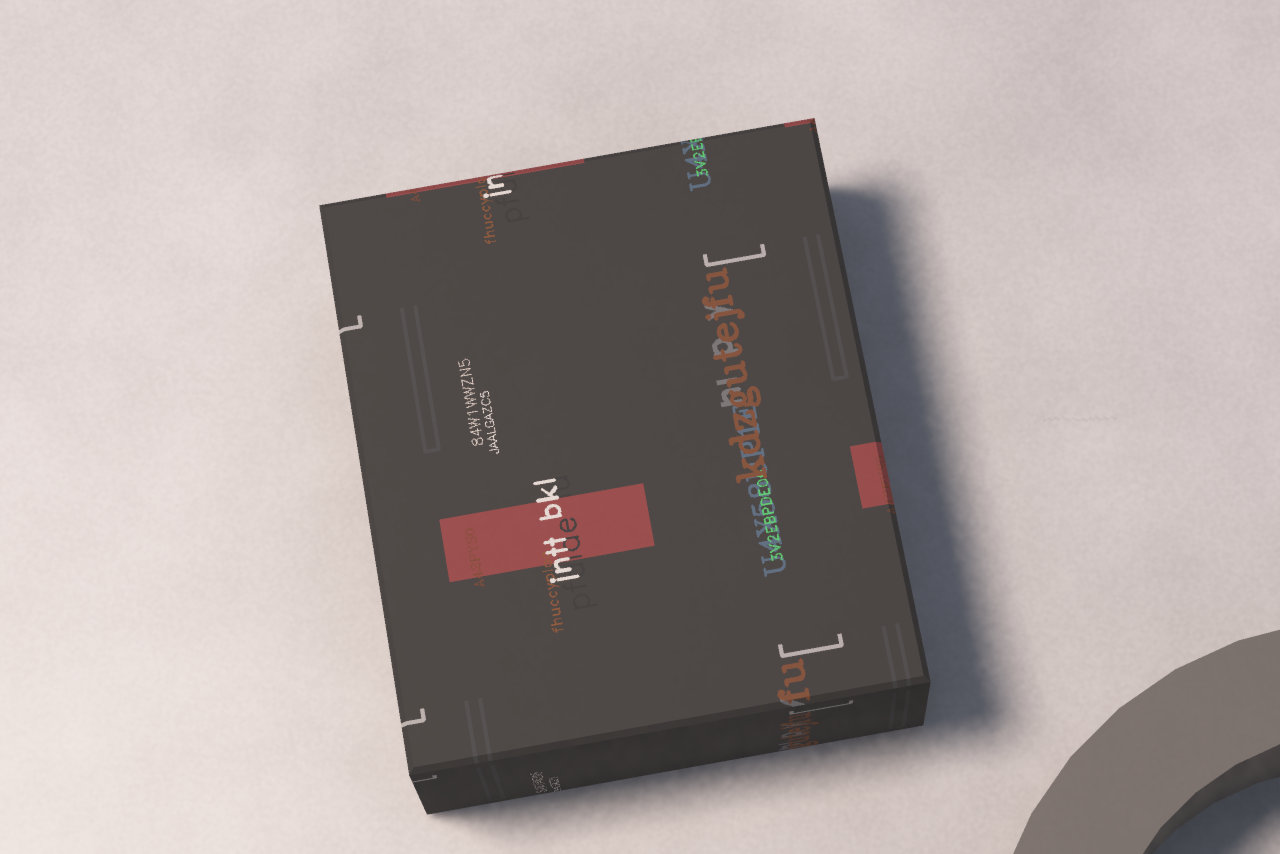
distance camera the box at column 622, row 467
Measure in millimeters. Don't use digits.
Four hundred eighty-three millimetres.
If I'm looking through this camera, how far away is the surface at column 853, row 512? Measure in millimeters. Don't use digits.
Four hundred eighty millimetres.
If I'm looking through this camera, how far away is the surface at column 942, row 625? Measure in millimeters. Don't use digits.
Five hundred two millimetres.
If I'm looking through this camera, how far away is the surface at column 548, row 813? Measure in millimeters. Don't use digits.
Four hundred ninety-six millimetres.
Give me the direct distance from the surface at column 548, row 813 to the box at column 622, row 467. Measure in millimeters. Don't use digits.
Fifty-one millimetres.
